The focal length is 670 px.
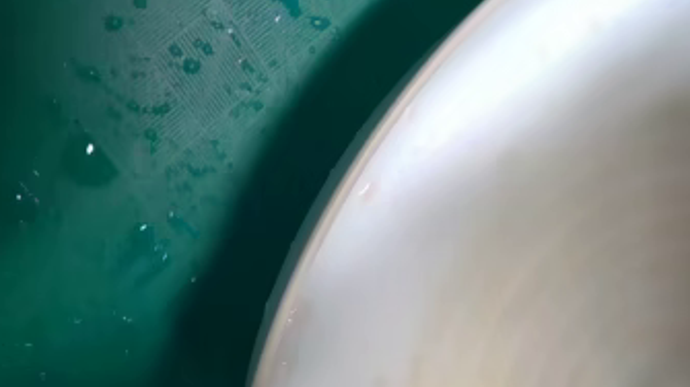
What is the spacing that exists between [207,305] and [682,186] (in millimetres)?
91

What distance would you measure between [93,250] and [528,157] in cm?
7.2

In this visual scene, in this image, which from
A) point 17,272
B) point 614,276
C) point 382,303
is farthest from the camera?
point 614,276

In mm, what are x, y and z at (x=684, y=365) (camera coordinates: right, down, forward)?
(68, 35, 145)

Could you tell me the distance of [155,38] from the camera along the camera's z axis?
89mm

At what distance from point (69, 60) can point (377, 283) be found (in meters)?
0.058

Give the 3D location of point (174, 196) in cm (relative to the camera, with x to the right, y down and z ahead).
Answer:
(-2.5, 0.0, 9.4)

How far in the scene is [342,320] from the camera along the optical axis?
108 millimetres

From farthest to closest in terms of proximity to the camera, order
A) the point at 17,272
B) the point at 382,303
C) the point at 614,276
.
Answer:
the point at 614,276, the point at 382,303, the point at 17,272

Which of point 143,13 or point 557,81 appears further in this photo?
point 557,81

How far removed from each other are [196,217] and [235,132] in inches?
0.53

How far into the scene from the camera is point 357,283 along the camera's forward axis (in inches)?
4.26

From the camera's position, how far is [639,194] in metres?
0.130

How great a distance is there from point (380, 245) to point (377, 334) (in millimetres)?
15

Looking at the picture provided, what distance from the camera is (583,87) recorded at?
0.393 feet

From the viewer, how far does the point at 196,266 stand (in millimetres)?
98

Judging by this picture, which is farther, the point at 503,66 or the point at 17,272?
the point at 503,66

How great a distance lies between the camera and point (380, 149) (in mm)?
105

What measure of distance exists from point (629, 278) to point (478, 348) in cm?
3.3

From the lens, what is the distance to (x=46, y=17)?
0.271 feet

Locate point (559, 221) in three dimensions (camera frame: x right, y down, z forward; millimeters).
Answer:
(37, 5, 124)

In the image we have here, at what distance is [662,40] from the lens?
12.4cm

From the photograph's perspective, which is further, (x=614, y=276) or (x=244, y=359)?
(x=614, y=276)
